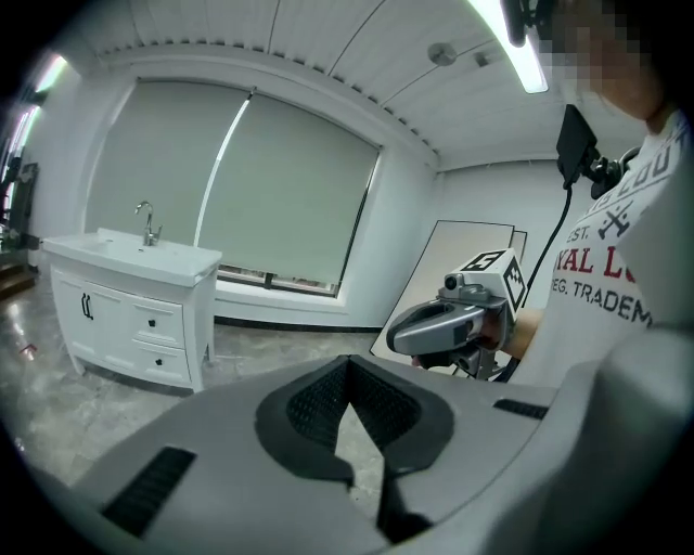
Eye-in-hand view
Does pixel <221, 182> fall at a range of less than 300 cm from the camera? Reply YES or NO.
YES.
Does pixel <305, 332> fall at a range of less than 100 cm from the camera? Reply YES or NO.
NO.
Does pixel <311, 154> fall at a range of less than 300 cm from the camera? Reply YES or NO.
YES.
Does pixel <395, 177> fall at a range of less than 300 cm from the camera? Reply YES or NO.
YES.
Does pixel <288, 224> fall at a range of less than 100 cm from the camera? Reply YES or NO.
NO.
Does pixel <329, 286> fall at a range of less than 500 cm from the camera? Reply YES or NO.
YES.
